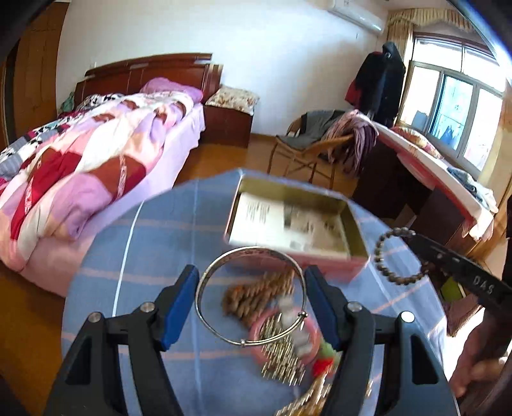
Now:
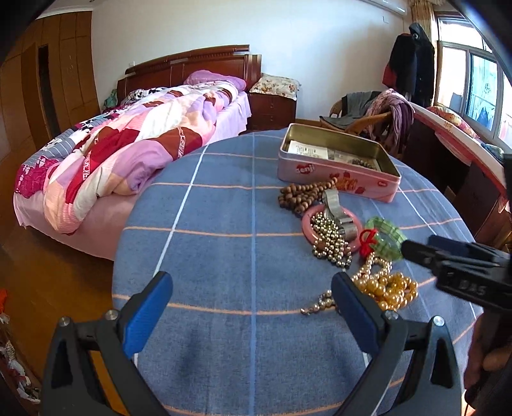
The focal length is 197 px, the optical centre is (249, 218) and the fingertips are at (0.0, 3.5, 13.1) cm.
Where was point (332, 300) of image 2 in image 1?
out of view
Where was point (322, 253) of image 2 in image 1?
[272, 376]
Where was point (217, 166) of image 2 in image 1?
[151, 243]
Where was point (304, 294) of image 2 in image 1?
out of view
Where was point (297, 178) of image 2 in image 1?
[245, 264]
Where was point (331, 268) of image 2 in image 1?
[281, 388]
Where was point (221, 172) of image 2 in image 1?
[156, 252]
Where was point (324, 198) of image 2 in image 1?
[277, 302]
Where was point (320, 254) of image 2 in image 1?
[269, 377]
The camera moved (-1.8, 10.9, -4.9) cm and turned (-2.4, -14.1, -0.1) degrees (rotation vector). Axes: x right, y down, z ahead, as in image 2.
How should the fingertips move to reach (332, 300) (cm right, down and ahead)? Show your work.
Match in image 1: out of view, so can't triangulate
Depth by eye ≈ 15.1 cm
Right of the camera ≈ 7.2 cm
Down from the camera ≈ 7.2 cm
From the fingertips = (right, down, depth) - fingertips = (7.2, 7.2, 15.1) - (0.0, 3.5, 13.1) = (7.2, 3.7, 2.0) cm
Between the fingers? no
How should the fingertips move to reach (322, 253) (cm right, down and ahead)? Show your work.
Match in image 1: (272, 376)
Lens distortion: too large to triangulate
Depth by eye ≈ 18.8 cm
Right of the camera ≈ 7.4 cm
Down from the camera ≈ 3.6 cm
From the fingertips = (right, down, depth) - fingertips = (7.4, 3.6, 18.8) - (0.0, 3.5, 13.1) = (7.4, 0.1, 5.7) cm
Between the fingers? no
